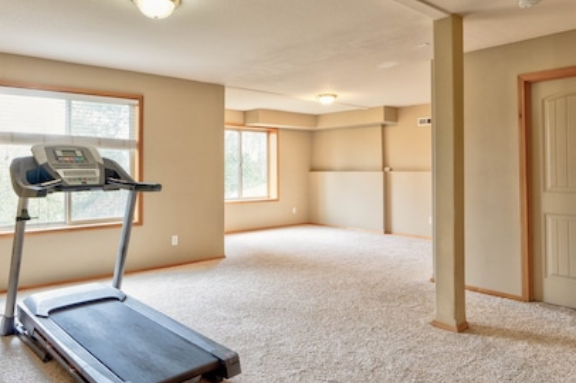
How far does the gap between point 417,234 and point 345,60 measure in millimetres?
4077

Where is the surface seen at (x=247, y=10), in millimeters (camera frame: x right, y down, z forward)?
(-288, -1279, 2897)

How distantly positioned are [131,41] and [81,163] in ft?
4.16

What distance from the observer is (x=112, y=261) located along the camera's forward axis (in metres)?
4.60

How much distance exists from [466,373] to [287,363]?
1.02 m

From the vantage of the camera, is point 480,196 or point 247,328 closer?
point 247,328

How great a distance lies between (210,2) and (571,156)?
3170mm

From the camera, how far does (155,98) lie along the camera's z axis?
15.8ft

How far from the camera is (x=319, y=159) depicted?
914cm

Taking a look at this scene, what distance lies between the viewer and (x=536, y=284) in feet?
13.0

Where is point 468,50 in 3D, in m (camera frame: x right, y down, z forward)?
(1.71, -1.36, 4.08)

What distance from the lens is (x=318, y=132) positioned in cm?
911

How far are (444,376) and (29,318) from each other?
2645mm

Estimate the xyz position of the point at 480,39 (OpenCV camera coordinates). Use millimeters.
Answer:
(1673, -1344, 3745)

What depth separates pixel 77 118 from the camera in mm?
4332

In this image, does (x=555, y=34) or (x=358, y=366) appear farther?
(x=555, y=34)

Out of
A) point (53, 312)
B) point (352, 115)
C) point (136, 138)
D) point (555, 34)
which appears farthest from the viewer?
point (352, 115)

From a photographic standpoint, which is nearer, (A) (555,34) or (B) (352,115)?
(A) (555,34)

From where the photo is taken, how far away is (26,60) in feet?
12.8

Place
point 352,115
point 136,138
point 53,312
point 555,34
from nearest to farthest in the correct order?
point 53,312
point 555,34
point 136,138
point 352,115

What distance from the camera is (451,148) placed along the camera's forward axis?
122 inches

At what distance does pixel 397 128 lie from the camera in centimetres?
781

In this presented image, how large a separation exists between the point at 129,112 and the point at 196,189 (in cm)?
122
